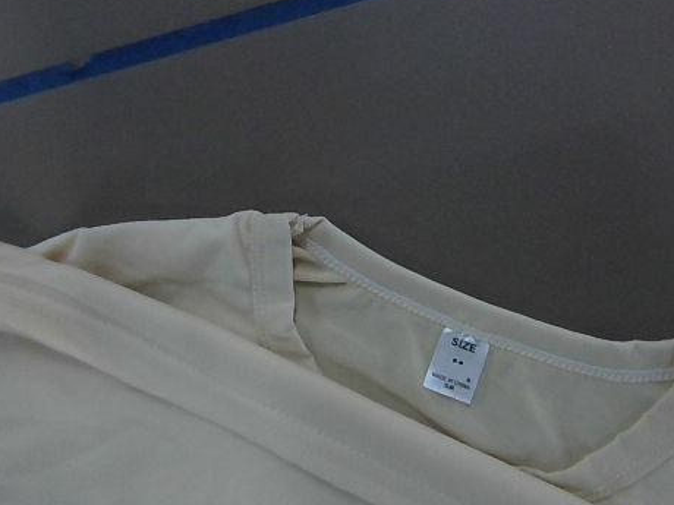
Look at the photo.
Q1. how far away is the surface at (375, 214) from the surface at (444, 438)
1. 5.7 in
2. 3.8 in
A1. 2.

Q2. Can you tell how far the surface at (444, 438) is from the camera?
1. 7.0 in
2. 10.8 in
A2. 2.

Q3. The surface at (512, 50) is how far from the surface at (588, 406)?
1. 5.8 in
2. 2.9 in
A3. 1.

